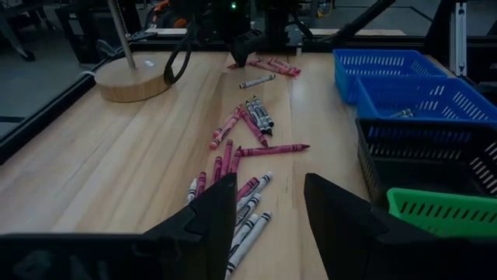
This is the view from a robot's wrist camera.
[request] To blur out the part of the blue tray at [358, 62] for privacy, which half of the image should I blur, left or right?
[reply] right
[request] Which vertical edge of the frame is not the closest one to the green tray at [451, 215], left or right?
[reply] left
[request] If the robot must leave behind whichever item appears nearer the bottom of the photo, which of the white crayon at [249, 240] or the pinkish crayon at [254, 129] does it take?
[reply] the pinkish crayon
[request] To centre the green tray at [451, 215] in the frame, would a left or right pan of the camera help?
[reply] right
